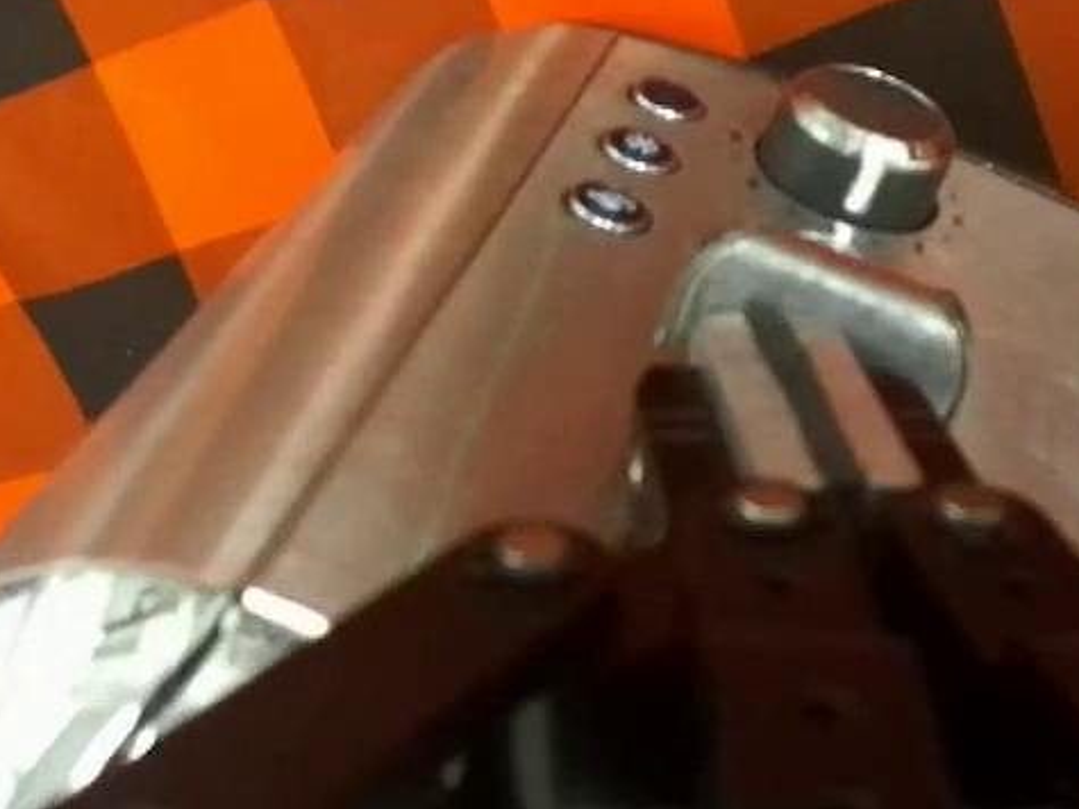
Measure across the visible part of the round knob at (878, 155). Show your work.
Physical span: about 2.3 cm
Opposite edges: (782, 107), (938, 185)
Apparent span = sqrt((938 - 782)^2 + (185 - 107)^2) = 174 px
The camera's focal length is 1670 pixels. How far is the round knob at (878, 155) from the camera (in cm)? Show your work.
Distance from the camera = focal length * physical span / apparent span = 1670 * 2.3 / 174 = 22.1 cm
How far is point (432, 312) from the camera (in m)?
0.189
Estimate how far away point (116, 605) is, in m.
0.154
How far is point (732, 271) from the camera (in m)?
0.203
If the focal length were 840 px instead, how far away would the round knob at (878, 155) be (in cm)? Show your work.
Distance from the camera = focal length * physical span / apparent span = 840 * 2.3 / 174 = 11.1 cm
